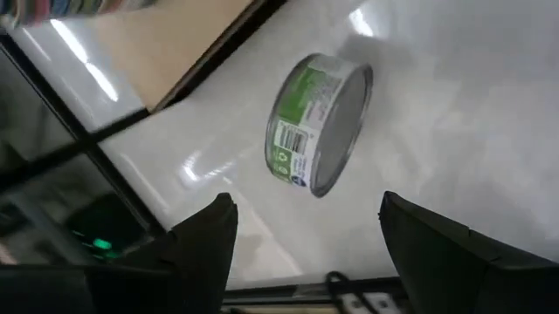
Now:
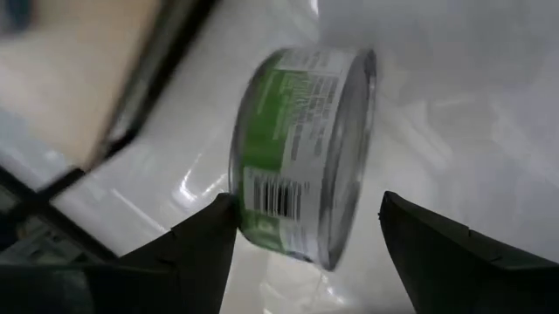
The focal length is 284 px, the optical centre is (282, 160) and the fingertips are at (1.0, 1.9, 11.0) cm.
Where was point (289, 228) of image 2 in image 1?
[296, 160]
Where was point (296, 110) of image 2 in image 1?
[314, 93]
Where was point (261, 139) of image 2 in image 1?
[291, 106]
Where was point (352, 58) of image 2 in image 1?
[352, 70]
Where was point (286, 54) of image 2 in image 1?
[315, 59]
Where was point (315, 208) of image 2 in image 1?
[313, 149]
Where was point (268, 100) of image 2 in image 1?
[300, 85]
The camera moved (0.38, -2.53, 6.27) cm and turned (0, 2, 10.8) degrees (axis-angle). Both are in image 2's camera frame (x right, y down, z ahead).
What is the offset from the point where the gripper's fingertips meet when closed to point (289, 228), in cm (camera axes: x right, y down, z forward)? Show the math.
In image 1: (296, 160)
Lens distortion: small
With the camera's turn undone = (296, 160) rotated by (0, -2, -10.8) degrees = (286, 158)
Disparity in y = 158 - 228 = -70 px
Pixels from centre = 158 - 160 = -2 px
Depth = (focal length * move down - pixels from centre * move ahead) / disparity = (284 * (-2.53) - (-2) * 6.27) / (-70) = (-718.52 - (-12.54)) / (-70) = -705.98 / (-70) = 10.1 cm
Right of the camera = (x - centre x) * depth / focal length = (289 - 282) * 10.1 / 284 = 0.2 cm
Down from the camera = (y - centre y) * depth / focal length = (228 - 160) * 10.1 / 284 = 2.4 cm
Offset = (right, down, depth) - fingertips = (0.2, 2.4, 10.1) - (1.0, 1.9, 11.0) = (-0.8, 0.5, -0.9) cm
Would the fingertips close on that exact spot? yes
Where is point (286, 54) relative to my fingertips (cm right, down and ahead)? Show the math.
In image 1: (315, 59)
Lens distortion: small
With the camera's turn undone = (315, 59) rotated by (0, -2, -10.8) degrees = (286, 56)
Disparity in y = 56 - 54 = 2 px, too small to triangulate
Depth by eye ≈ 10.4 cm
Right of the camera = (x - centre x) * depth / focal length = (286 - 282) * 10.4 / 284 = 0.1 cm
Down from the camera = (y - centre y) * depth / focal length = (54 - 160) * 10.4 / 284 = -3.9 cm
Offset = (right, down, depth) - fingertips = (0.1, -3.9, 10.4) - (1.0, 1.9, 11.0) = (-0.9, -5.8, -0.6) cm
Would the fingertips close on that exact spot? no
